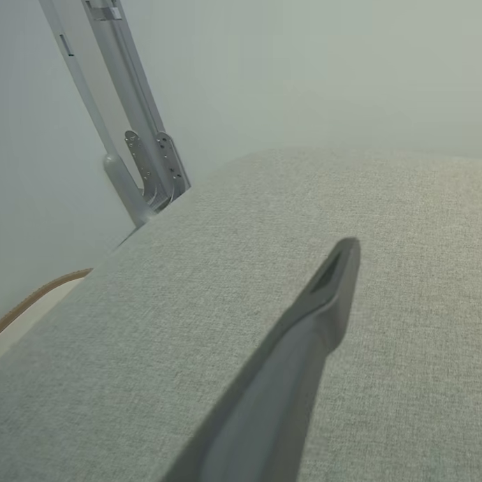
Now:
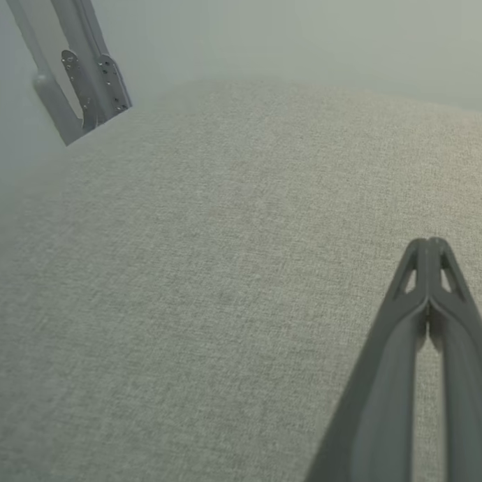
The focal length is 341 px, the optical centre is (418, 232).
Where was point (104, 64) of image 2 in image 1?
[161, 140]
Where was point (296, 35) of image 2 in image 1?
[328, 102]
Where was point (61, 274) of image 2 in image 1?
[147, 356]
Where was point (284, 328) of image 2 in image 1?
[339, 401]
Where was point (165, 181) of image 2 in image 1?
[227, 262]
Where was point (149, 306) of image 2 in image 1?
[222, 383]
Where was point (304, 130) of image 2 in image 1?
[343, 201]
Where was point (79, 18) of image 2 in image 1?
[140, 103]
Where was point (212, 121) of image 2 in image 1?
[262, 200]
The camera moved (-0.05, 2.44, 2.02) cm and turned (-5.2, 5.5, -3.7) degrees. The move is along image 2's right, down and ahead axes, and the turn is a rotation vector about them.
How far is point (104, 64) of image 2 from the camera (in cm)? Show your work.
In image 1: (161, 140)
Lens distortion: too large to triangulate
Estimated depth ≈ 61.3 cm
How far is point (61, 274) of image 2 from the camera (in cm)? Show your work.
In image 1: (147, 356)
Lens distortion: too large to triangulate
Estimated depth ≈ 16.8 cm
